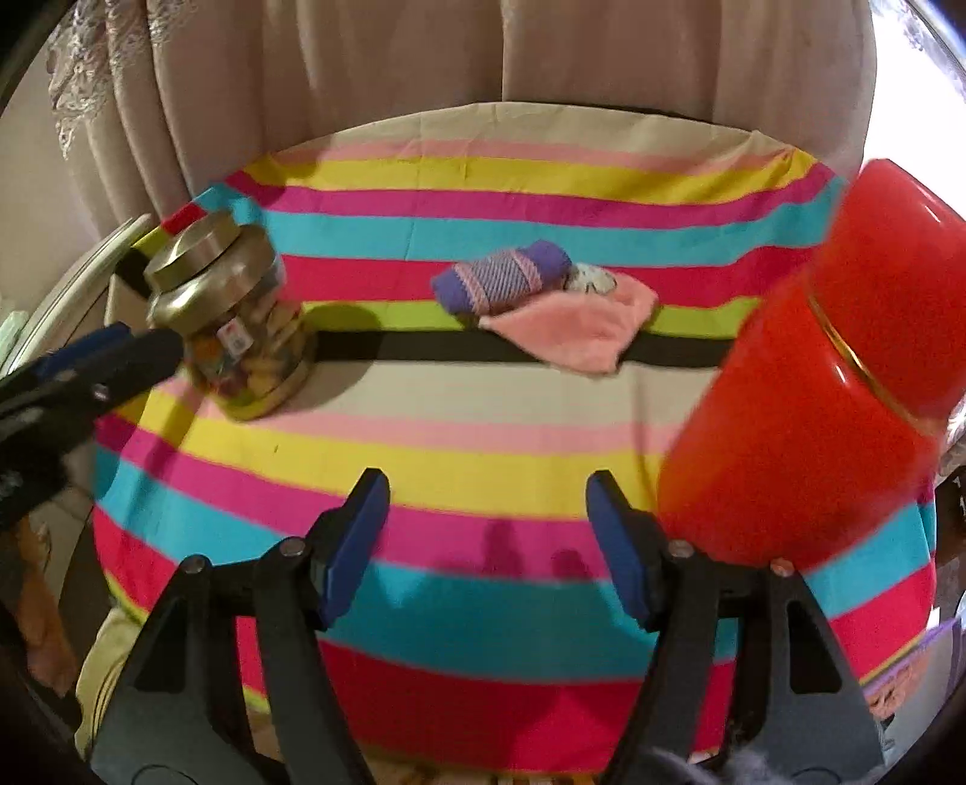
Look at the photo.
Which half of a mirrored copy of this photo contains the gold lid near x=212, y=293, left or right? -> right
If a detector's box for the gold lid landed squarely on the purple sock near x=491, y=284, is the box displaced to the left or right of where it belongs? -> right
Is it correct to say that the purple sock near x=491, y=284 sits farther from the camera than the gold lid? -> yes
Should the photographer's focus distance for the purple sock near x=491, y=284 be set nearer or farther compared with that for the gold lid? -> farther
